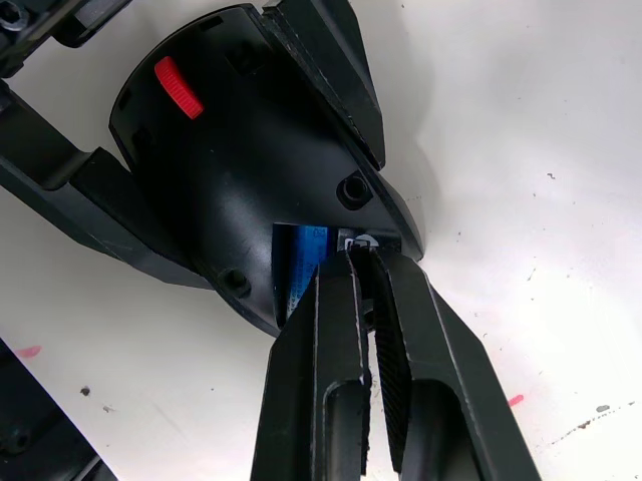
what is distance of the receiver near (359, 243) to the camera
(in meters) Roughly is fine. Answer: Roughly 0.10 m.
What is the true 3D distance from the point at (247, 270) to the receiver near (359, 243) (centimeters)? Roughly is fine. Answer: roughly 3 cm
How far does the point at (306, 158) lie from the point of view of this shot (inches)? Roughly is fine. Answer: Roughly 4 in from the viewpoint.
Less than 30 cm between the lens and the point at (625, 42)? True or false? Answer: True.
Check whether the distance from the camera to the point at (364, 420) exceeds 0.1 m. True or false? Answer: False.
